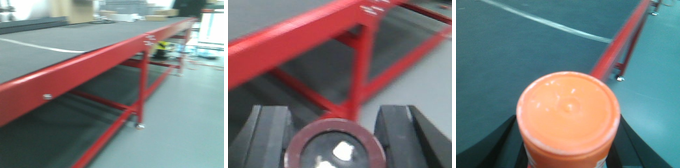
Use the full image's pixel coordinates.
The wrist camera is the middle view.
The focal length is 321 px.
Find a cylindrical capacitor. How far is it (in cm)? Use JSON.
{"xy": [335, 163], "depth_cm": 9.3}
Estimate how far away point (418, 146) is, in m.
0.10
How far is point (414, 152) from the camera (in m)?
0.10
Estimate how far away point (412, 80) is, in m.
2.47
